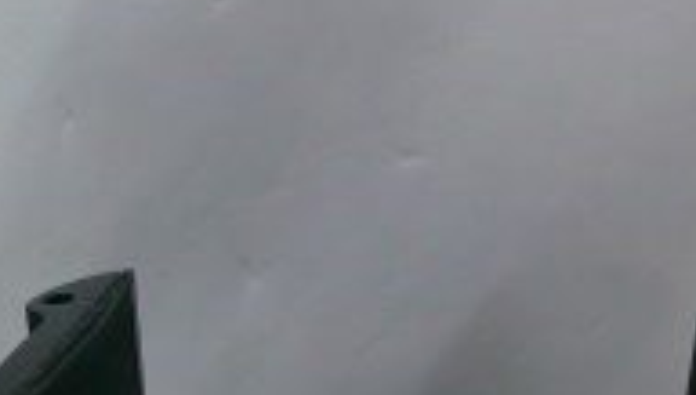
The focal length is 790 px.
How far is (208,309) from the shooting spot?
15.0cm

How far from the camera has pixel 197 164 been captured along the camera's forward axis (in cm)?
14.8

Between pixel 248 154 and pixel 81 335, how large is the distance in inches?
2.67

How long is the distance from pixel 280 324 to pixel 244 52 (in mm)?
51

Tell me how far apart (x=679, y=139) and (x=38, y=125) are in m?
0.117

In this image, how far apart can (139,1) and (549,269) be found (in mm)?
89

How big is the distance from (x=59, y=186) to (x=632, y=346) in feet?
0.367

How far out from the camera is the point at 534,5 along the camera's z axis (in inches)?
5.51

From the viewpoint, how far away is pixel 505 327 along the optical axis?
0.145m

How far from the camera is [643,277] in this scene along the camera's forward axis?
142mm

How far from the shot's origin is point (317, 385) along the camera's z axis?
0.150 meters

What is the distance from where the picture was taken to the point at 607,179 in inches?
5.57

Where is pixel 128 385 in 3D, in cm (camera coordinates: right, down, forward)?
(-2.9, 2.5, 10.1)

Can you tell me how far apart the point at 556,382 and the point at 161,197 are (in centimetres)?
8.2

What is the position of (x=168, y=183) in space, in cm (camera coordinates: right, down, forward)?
(-3.4, -0.2, 14.9)

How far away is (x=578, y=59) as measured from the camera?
0.140 meters

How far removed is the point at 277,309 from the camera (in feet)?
0.489

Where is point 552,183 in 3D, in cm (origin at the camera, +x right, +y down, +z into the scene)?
(3.6, -0.2, 14.2)
